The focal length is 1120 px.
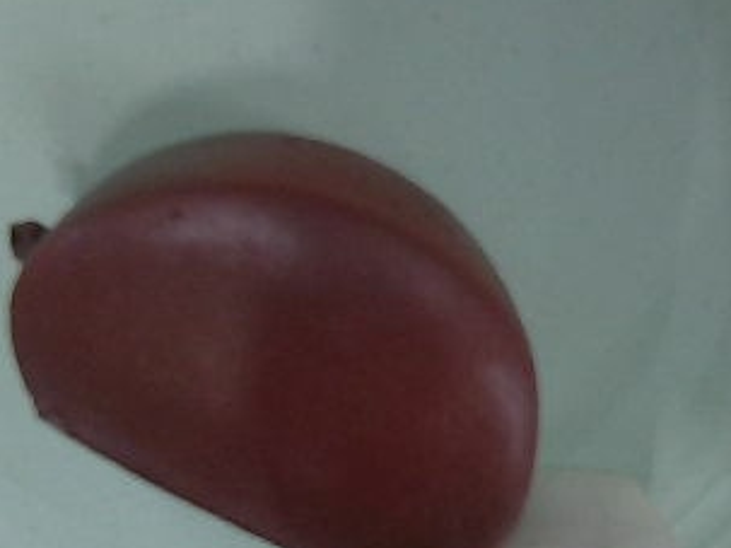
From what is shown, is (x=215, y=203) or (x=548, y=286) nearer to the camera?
(x=215, y=203)

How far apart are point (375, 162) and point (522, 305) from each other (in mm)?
32

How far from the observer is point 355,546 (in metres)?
0.13

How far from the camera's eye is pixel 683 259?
16.1 cm

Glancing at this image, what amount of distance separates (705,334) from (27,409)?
100mm

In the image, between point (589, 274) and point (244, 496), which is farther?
point (589, 274)

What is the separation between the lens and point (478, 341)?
0.13m

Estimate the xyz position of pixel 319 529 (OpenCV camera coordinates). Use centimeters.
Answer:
(-0.6, 3.1, 13.4)

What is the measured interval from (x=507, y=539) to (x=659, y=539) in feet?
0.07

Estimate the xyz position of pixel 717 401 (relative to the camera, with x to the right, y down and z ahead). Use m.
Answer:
(0.054, 0.020, 0.170)

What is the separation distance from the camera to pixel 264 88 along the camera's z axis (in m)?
0.14

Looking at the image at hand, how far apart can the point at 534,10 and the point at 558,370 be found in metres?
0.05

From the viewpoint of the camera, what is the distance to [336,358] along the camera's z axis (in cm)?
12.8

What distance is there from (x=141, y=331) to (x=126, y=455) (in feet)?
0.06

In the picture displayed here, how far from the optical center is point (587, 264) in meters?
0.16

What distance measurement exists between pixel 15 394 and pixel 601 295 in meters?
0.09

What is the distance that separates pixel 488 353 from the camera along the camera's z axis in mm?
131

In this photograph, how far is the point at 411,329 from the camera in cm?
12.8

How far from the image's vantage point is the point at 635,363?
0.17 metres

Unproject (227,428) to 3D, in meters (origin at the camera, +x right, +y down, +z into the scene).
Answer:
(-0.016, 0.018, 0.129)
